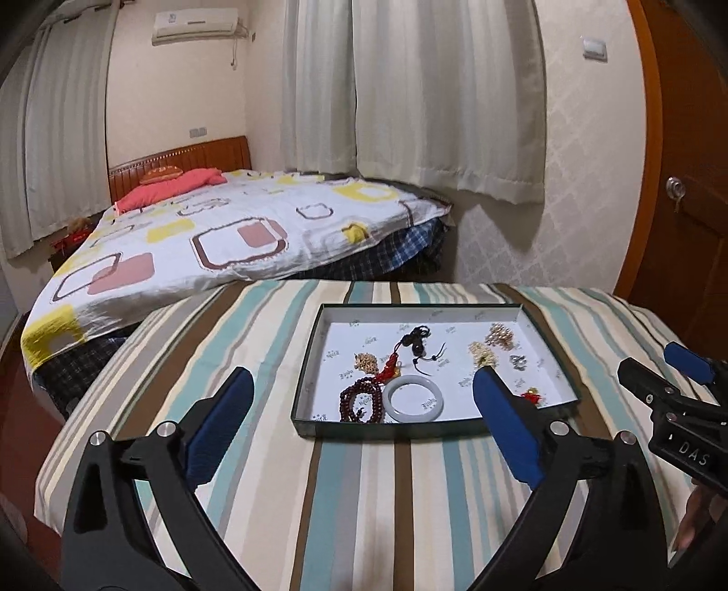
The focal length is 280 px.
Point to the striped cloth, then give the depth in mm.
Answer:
[364, 500], 200 mm

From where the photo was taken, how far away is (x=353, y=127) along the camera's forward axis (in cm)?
120.3

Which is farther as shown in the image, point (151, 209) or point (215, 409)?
point (151, 209)

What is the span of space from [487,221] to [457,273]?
0.929 ft

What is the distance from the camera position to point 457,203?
1021mm

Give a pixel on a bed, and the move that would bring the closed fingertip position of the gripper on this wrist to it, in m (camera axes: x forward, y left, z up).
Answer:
[218,237], offset (0.556, 0.399, 0.189)

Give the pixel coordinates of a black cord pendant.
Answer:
[419,343]

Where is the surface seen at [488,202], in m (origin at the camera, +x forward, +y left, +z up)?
(0.922, -0.457, 0.332)

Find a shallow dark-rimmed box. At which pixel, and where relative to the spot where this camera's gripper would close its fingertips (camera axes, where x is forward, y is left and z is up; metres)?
[387,428], offset (0.112, -0.022, -0.094)

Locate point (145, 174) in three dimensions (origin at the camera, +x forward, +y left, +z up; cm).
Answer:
(168.3, 186.6, 101.4)

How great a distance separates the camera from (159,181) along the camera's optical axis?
1.559 m

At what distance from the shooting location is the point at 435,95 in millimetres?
786

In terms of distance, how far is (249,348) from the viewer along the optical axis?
37.7cm

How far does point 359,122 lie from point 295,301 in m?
1.027

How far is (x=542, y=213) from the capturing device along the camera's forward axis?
781 millimetres

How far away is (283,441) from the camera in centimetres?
25.3

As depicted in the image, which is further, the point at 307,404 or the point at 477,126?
the point at 477,126

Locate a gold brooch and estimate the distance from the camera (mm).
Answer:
(499,338), 389 mm

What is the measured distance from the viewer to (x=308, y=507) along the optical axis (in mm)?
192

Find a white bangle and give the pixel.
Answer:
(413,399)

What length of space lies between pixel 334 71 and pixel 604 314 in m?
1.422

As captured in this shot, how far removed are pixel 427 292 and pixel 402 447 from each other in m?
0.312

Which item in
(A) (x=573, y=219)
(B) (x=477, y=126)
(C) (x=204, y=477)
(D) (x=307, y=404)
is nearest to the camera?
(C) (x=204, y=477)
